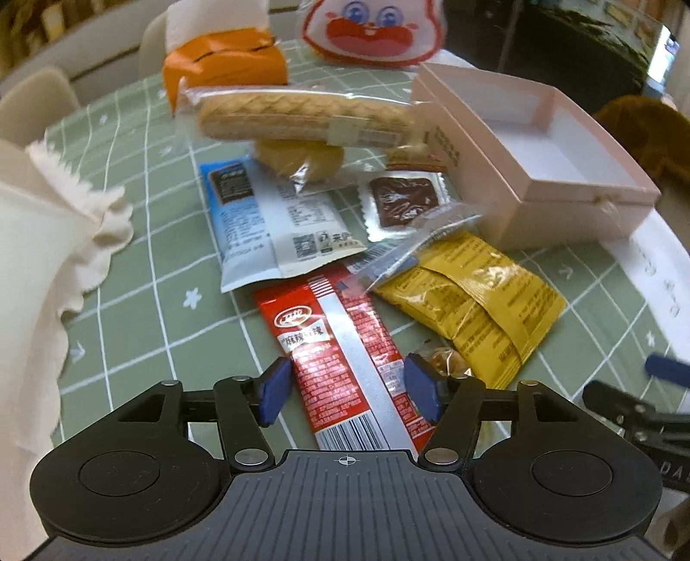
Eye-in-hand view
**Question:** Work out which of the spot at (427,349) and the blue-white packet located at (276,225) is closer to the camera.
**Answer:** spot at (427,349)

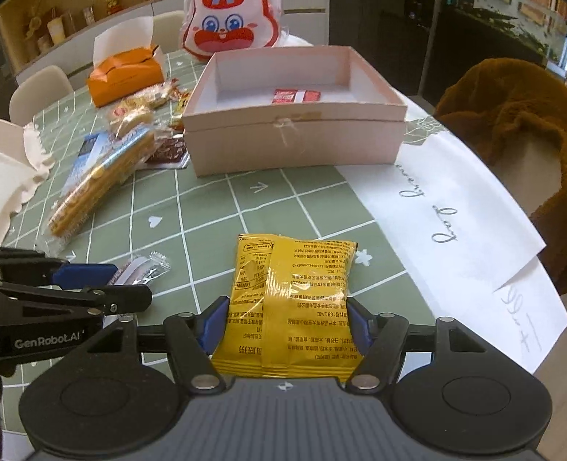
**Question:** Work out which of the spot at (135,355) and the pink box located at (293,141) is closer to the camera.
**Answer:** spot at (135,355)

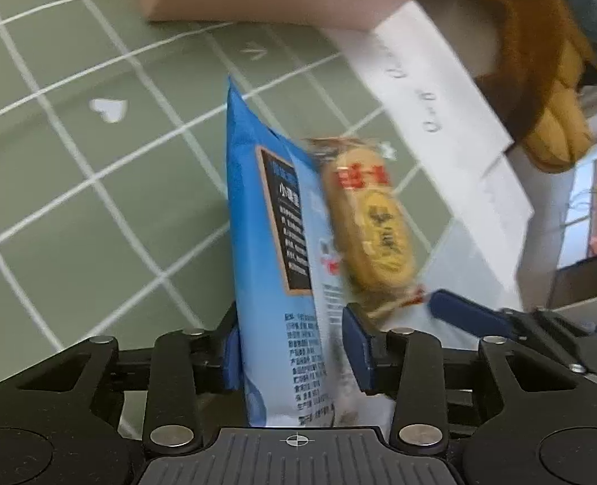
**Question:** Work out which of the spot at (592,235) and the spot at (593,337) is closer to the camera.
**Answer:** spot at (593,337)

